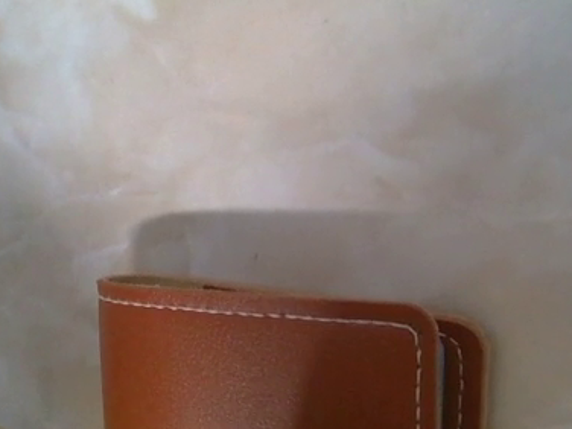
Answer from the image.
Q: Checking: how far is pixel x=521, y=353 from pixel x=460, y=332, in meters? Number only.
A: 0.011
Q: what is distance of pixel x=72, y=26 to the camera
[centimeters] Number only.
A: 14.2
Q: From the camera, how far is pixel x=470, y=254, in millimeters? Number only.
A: 98
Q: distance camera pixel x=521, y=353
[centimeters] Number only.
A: 9.5
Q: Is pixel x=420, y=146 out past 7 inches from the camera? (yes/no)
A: no
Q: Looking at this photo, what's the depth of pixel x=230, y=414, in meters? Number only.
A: 0.103
